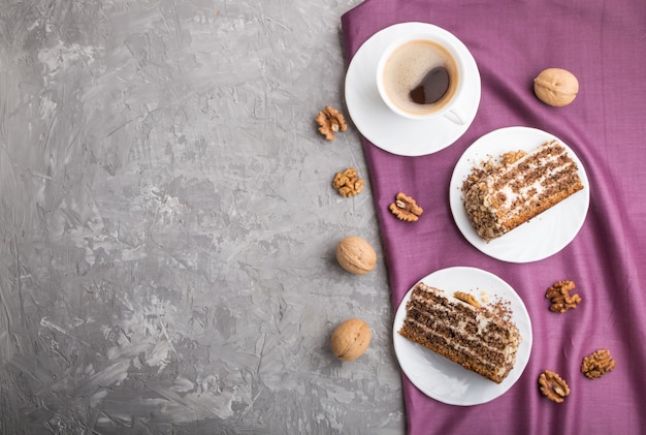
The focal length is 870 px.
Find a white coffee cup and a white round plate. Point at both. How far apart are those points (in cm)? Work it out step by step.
White coffee cup: pixel (418, 70), depth: about 87.5 cm
White round plate: pixel (448, 371), depth: about 88.5 cm
Offset in the image plane: about 30.4 cm
Depth offset = 88.5 - 87.5 = 1.0 cm
Distance = sqrt(offset in the image plane^2 + depth offset^2) = sqrt(30.4^2 + 1.0^2) = 30.4 cm
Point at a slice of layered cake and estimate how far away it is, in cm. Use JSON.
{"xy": [462, 331], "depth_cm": 86.9}
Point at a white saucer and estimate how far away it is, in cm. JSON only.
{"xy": [539, 226], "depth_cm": 87.6}
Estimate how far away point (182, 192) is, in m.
0.92
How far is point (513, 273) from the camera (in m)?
0.89
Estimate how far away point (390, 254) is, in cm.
89.8
